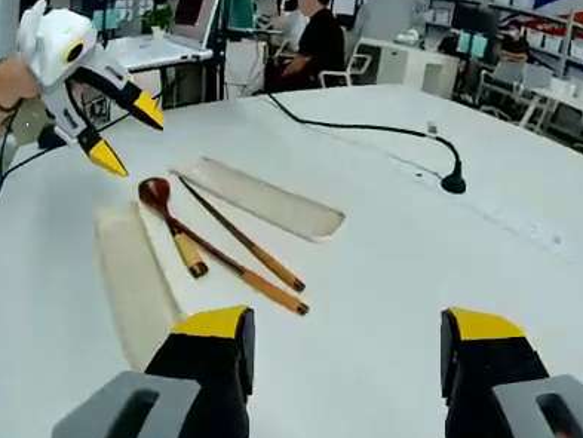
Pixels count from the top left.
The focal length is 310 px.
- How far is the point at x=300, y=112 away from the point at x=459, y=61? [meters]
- approx. 3.73 metres
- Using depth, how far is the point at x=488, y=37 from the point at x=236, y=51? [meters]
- approx. 2.87 metres
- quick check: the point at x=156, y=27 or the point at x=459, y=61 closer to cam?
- the point at x=156, y=27
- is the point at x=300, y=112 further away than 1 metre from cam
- nope
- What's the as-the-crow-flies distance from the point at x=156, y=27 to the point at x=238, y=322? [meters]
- approx. 3.25 metres
